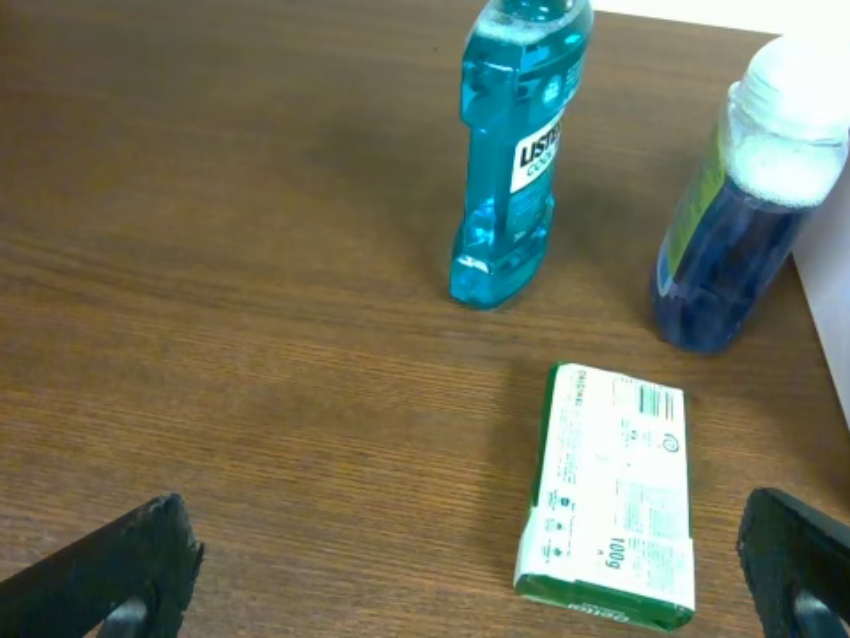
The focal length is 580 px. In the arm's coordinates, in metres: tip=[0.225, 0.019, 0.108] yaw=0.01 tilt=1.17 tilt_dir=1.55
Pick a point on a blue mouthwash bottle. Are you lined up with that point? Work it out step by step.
Blue mouthwash bottle: at (514, 151)
Where the gripper would land, going straight down: below the image
Gap right in the image ≈ 0.019 m
Gap up in the image ≈ 0.158 m
Image right, in the arm's axes = (cos(yaw), sin(yaw)) = (cos(0.01), sin(0.01)) = (1.000, 0.010)
Image up, in the arm's axes = (-sin(yaw), cos(yaw)) = (-0.010, 1.000)
Move = gap right × image right + gap up × image up = 0.019 × (1.000, 0.010) + 0.158 × (-0.010, 1.000) = (0.017, 0.158) m
Target = tip + move = (0.225, 0.019) + (0.017, 0.158) = (0.242, 0.177) m
Length of the move = √(0.017² + 0.158²) = 0.159 m
Lined up (within 0.02 m)? 0.159 ≥ 0.02, so no
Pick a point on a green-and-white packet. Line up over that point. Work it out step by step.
Green-and-white packet: at (611, 493)
Where the gripper would land, going straight down: below the image
Gap right in the image ≈ 0.056 m
Gap up in the image ≈ 0.049 m
Image right, in the arm's axes = (cos(yaw), sin(yaw)) = (cos(0.01), sin(0.01)) = (1.000, 0.010)
Image up, in the arm's axes = (-sin(yaw), cos(yaw)) = (-0.010, 1.000)
Move = gap right × image right + gap up × image up = 0.056 × (1.000, 0.010) + 0.049 × (-0.010, 1.000) = (0.056, 0.050) m
Target = tip + move = (0.225, 0.019) + (0.056, 0.050) = (0.281, 0.069) m
Length of the move = √(0.056² + 0.050²) = 0.075 m
Already lined up (within 0.02 m)? 0.075 ≥ 0.02, so no
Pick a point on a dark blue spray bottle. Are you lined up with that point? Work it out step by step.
Dark blue spray bottle: at (748, 211)
Where the gripper would land, going straight down: below the image
Gap right in the image ≈ 0.108 m
Gap up in the image ≈ 0.138 m
Image right, in the arm's axes = (cos(yaw), sin(yaw)) = (cos(0.01), sin(0.01)) = (1.000, 0.010)
Image up, in the arm's axes = (-sin(yaw), cos(yaw)) = (-0.010, 1.000)
Move = gap right × image right + gap up × image up = 0.108 × (1.000, 0.010) + 0.138 × (-0.010, 1.000) = (0.107, 0.139) m
Target = tip + move = (0.225, 0.019) + (0.107, 0.139) = (0.332, 0.158) m
Length of the move = √(0.107² + 0.139²) = 0.175 m
Lined up (within 0.02 m)? 0.175 ≥ 0.02, so no
